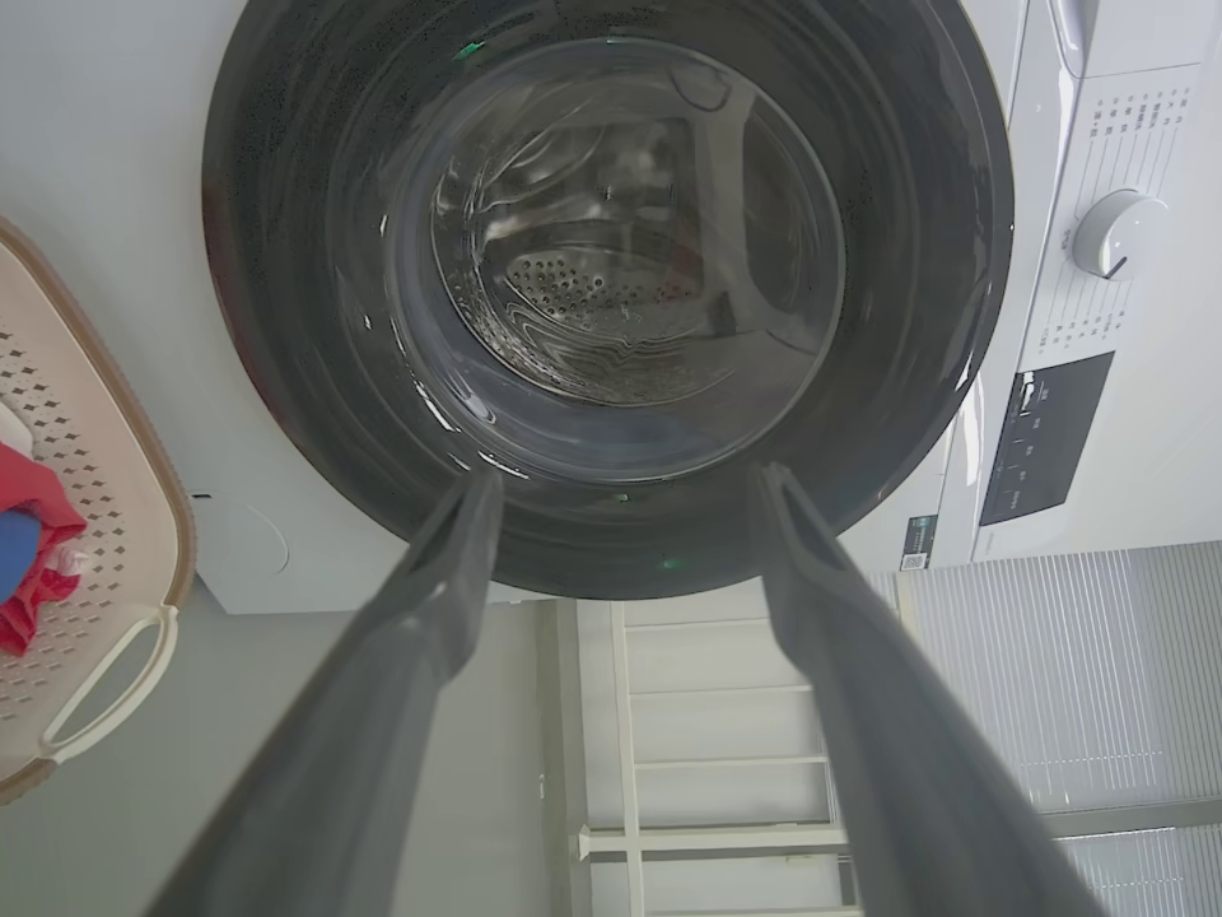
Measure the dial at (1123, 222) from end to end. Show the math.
Physical span ~ 5.7 cm
Edges: (1098, 274), (1139, 192)
Span in the image = sqrt((1139 - 1098)**2 + (274 - 192)**2) = 92 px
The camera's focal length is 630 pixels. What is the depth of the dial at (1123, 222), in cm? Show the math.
Distance = focal length * physical span / span in the image = 630 * 5.7 / 92 = 39.0 cm
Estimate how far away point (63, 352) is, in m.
0.389
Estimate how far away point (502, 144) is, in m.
0.407
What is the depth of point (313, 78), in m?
0.332
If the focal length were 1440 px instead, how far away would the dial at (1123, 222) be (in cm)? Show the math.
Distance = focal length * physical span / span in the image = 1440 * 5.7 / 92 = 89.2 cm
